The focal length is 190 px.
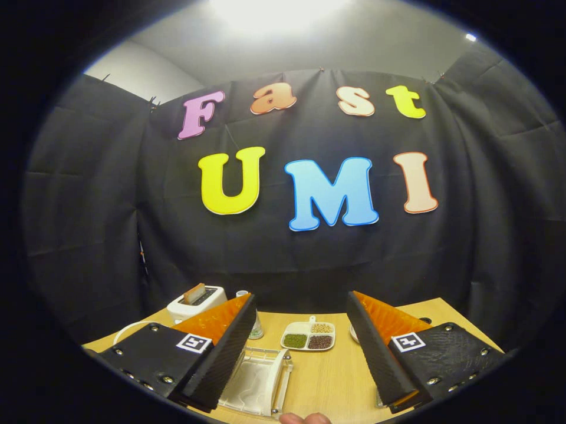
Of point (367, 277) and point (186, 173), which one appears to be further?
point (186, 173)

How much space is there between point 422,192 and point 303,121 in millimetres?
616

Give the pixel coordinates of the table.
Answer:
(329, 376)

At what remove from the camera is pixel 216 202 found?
0.771 m

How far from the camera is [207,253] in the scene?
0.767 metres

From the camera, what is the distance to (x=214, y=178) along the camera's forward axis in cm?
77.7

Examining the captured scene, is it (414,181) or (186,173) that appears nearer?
(414,181)

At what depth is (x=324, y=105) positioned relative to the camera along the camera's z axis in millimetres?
740

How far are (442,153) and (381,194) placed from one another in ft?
1.387

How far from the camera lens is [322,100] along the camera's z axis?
743mm

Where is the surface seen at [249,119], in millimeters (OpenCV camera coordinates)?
(-163, -485, 781)

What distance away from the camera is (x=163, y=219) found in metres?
0.801

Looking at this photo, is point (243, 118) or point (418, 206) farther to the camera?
point (243, 118)

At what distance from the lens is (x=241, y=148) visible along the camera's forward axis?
77.5 centimetres

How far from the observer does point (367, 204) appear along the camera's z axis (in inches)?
27.28

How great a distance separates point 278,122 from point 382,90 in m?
0.591

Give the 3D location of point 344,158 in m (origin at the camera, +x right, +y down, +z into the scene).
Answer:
(0.238, -0.250, 0.716)

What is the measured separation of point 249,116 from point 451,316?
4.045ft

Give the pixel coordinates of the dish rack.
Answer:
(256, 382)
